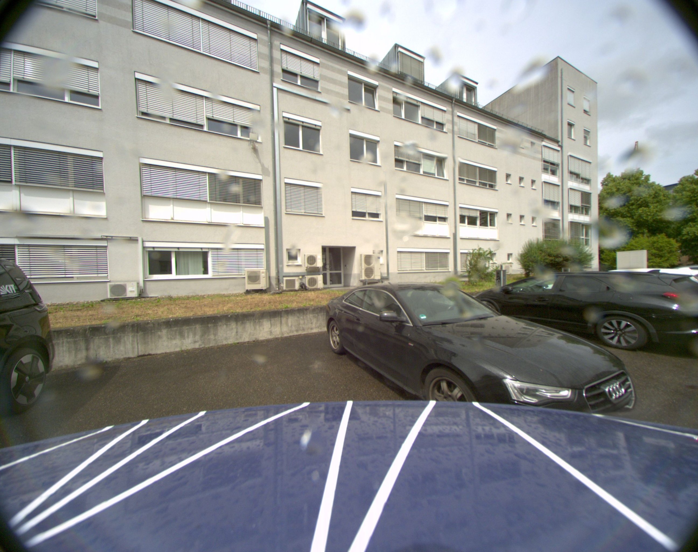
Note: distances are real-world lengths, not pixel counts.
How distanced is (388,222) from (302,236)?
5.03m

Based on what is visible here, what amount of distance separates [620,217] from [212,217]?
141 feet

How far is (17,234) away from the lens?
24.9ft

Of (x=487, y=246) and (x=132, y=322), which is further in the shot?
(x=487, y=246)

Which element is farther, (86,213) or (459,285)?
(459,285)

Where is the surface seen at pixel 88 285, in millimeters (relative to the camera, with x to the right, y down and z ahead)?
(-8889, 244, 8320)

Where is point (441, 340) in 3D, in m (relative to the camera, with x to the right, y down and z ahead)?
(1.03, 0.69, 2.75)

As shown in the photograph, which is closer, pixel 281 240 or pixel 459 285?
pixel 281 240

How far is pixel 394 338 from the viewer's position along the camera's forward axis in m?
2.97

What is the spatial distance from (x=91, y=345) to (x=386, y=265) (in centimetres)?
1160

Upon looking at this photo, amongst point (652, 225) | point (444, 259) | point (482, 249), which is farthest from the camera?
point (652, 225)

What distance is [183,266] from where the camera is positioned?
982 cm

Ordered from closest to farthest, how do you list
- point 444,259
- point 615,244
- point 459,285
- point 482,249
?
point 459,285
point 482,249
point 444,259
point 615,244

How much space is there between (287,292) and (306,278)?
4.22 ft

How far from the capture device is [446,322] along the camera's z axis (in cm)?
421

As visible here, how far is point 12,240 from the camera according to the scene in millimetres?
7522

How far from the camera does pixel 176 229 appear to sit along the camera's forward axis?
30.9 feet

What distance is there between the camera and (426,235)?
1517 centimetres

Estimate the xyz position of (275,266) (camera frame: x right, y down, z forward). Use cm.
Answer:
(-337, -55, 1098)

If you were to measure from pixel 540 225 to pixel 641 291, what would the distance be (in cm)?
1989

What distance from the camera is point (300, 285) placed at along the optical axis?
11429mm

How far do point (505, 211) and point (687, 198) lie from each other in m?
33.7

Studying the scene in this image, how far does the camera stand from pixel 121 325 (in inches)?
209
